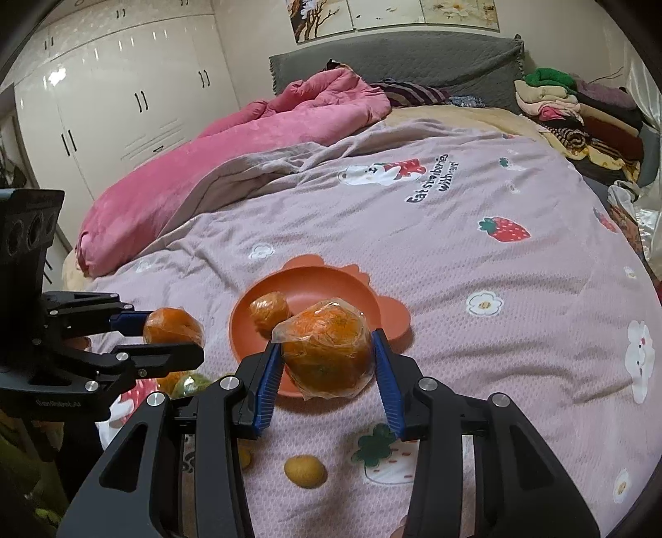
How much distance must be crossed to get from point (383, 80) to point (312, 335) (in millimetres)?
2019

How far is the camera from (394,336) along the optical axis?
0.187 metres

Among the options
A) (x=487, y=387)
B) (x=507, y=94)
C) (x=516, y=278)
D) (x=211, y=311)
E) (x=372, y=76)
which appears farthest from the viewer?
(x=372, y=76)

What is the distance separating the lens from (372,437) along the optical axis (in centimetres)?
15.0

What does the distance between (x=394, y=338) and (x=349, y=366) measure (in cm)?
10.1

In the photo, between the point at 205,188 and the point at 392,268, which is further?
the point at 205,188

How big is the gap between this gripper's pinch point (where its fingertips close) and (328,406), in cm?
8.0

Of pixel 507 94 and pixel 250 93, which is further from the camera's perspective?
pixel 250 93

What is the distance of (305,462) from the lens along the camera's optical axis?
0.447 ft

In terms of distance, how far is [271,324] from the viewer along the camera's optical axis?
23.1 cm

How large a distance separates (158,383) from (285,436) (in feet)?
0.439

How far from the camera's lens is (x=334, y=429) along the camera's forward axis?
162 millimetres

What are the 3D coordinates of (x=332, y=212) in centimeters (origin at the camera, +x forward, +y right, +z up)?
(36.3, 0.5, 8.7)

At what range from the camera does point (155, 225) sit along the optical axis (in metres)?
0.411

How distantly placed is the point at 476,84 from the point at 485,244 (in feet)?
5.853

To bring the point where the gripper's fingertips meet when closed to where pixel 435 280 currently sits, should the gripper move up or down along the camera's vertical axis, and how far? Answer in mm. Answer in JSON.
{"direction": "up", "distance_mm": 29}

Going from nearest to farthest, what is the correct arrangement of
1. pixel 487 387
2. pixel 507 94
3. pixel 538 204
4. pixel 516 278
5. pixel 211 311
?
1. pixel 487 387
2. pixel 516 278
3. pixel 211 311
4. pixel 538 204
5. pixel 507 94

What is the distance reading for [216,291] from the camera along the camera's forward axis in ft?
0.989

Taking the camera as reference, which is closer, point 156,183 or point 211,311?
point 211,311

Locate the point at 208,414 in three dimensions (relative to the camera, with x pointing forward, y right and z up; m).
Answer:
(0.061, -0.036, -0.042)

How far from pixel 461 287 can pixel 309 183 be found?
0.351m

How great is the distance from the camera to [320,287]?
26.2 cm

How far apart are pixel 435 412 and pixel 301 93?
5.011 feet

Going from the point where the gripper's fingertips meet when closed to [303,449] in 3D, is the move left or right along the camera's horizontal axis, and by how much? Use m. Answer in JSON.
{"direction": "left", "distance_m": 0.019}

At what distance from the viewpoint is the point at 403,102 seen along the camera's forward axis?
1222mm

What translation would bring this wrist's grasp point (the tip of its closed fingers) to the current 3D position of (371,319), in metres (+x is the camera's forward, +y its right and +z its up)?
(0.082, 0.036, -0.003)

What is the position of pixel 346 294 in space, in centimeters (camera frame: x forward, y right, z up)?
(24.4, 1.8, -2.1)
